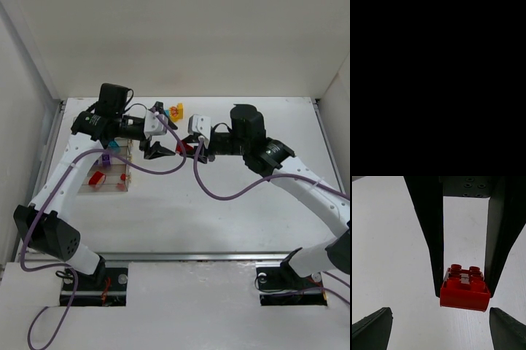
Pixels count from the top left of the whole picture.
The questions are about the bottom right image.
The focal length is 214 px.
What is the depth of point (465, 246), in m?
0.51
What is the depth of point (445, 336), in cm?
45.9
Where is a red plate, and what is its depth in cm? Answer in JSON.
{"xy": [464, 289], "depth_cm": 14.1}
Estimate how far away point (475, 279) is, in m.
0.15
